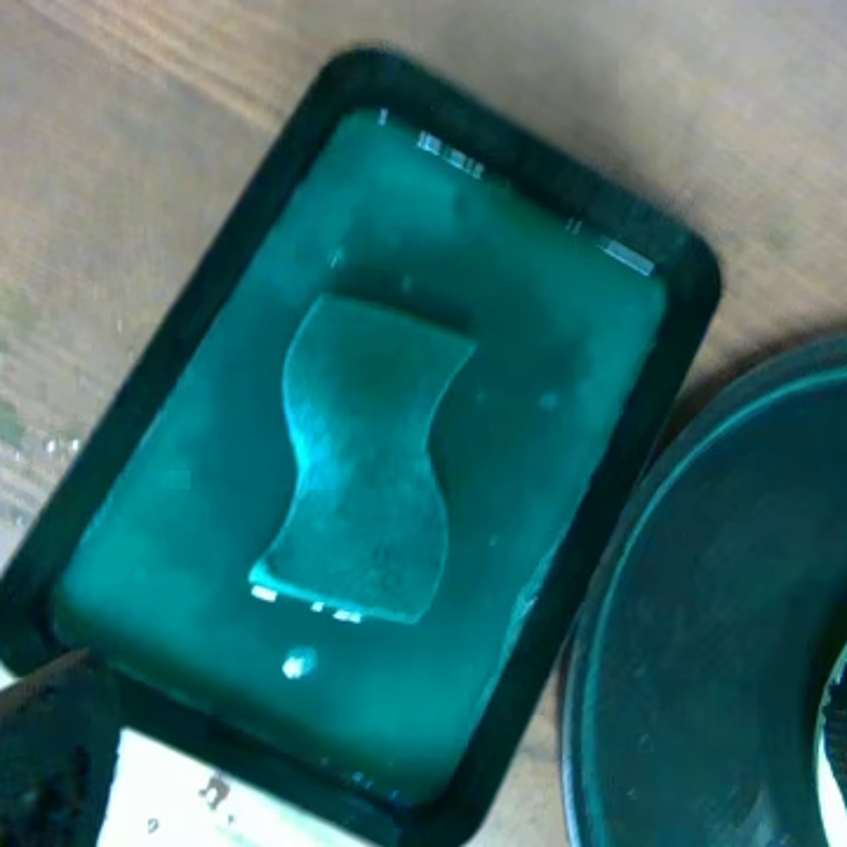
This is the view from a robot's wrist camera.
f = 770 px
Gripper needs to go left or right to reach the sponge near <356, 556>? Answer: Left.
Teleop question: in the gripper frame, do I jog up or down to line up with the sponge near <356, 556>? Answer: Down.
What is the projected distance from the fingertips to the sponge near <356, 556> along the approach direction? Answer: About 6.8 inches.
